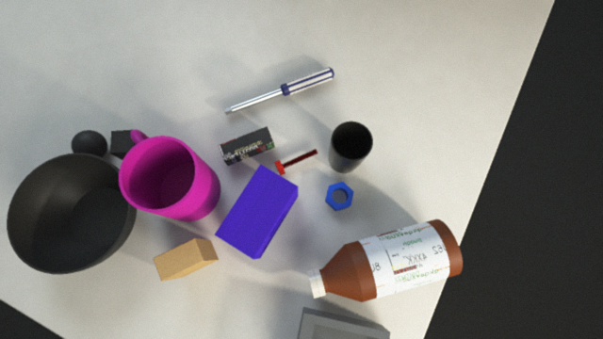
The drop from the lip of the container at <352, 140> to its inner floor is 7.0 centimeters.
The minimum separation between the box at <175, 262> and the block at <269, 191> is 1.9 centimeters.
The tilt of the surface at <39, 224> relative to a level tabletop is 64°.
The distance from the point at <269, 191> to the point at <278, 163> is 6.3 centimeters.
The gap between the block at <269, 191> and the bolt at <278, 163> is 0.9 centimeters.
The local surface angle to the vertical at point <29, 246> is 14°.
